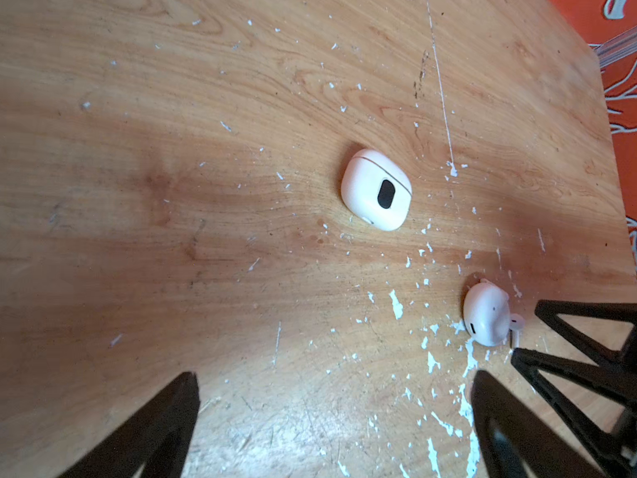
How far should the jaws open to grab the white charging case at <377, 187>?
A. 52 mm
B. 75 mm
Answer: A.
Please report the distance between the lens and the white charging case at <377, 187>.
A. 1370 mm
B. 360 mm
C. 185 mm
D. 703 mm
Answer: C.
